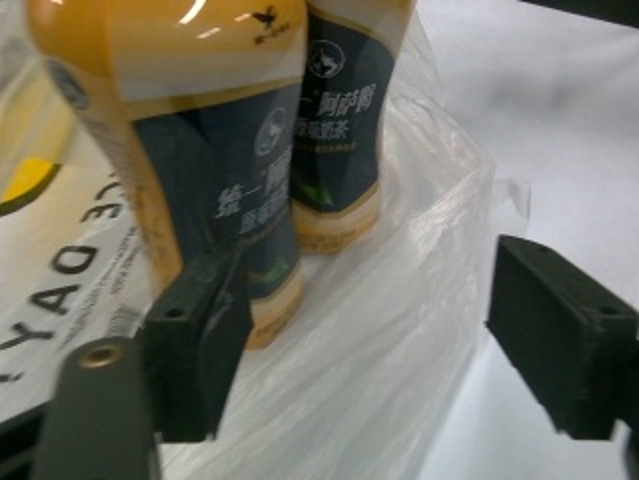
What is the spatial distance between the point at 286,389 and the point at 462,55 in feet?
0.967

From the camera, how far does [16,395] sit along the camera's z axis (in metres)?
0.163

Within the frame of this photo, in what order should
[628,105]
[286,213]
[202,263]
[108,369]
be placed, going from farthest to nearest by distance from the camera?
1. [628,105]
2. [286,213]
3. [202,263]
4. [108,369]

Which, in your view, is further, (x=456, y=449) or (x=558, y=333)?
(x=456, y=449)

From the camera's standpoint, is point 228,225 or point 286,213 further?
point 286,213

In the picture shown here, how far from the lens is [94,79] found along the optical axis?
0.083 metres

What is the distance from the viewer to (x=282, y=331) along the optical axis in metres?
0.176

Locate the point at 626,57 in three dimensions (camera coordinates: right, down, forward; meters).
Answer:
(0.254, -0.152, 0.351)

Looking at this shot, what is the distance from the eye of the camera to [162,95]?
0.283 feet

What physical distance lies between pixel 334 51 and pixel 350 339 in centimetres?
10.7

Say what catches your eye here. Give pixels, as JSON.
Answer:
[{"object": "clear plastic bag", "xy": [386, 331]}]

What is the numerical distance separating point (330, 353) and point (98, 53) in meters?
0.129

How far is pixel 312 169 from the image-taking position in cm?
17.1

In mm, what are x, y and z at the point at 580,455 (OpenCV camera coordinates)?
(94, 78, 153)

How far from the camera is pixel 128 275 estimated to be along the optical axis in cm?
19.2

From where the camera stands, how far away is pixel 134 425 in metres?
0.054

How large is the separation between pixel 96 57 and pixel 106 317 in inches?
5.06

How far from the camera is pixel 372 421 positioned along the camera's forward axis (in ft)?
0.514
